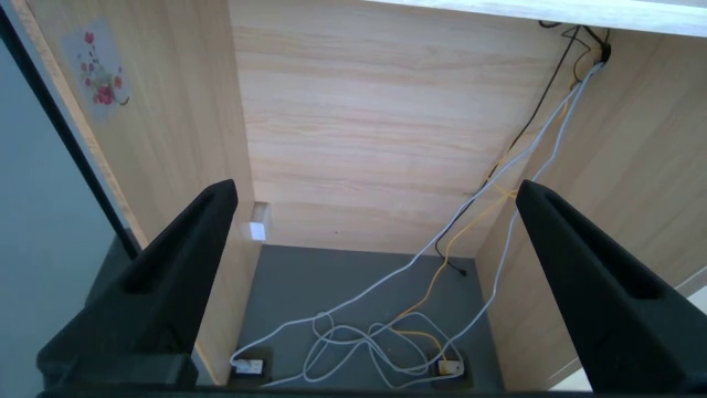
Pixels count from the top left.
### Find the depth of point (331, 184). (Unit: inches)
It's 42.0 in away.

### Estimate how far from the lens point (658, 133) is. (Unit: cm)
Point (658, 133) sits about 63.7 cm away.

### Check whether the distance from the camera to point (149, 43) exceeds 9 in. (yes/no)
yes

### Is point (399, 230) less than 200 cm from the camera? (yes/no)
yes

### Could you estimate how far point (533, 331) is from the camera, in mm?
It's 951 mm away.

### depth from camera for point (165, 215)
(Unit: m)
Close to 0.527 m.

